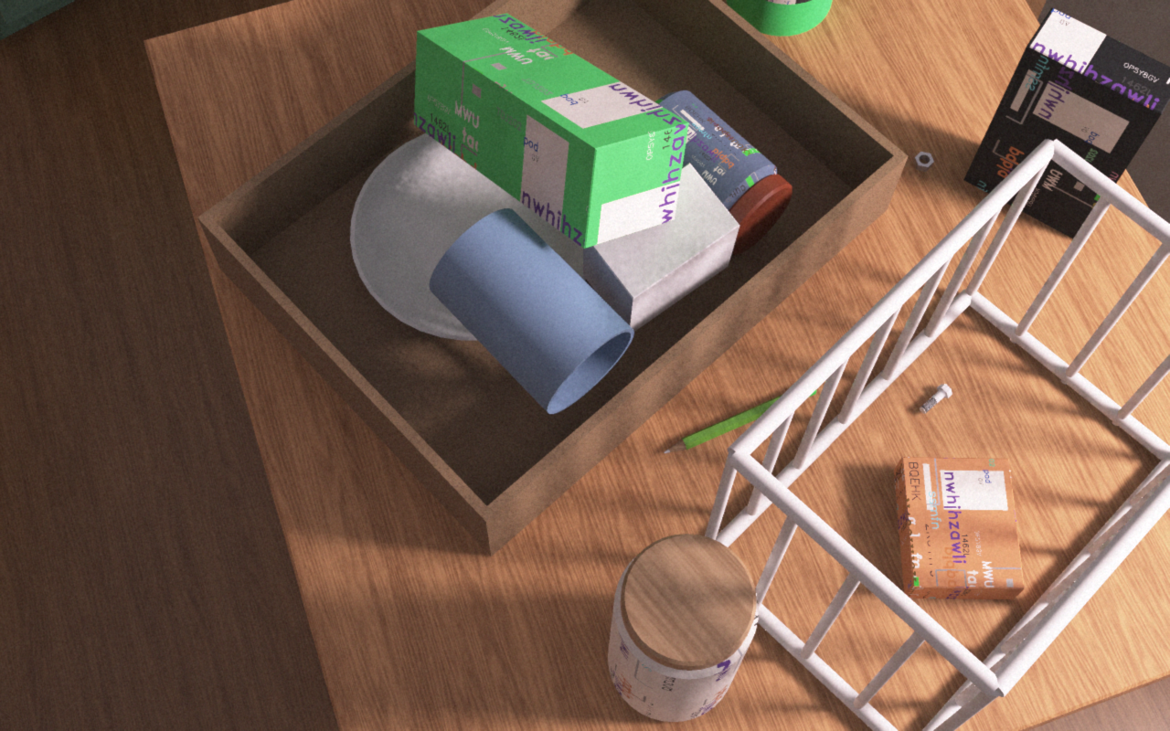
Which has the lower depth value, the box near column 958, row 528 or the nut?
a) the nut b) the box
Answer:
b
Give your best guess for how wide the box near column 958, row 528 is.
a) 77 millimetres b) 128 millimetres
Answer:
a
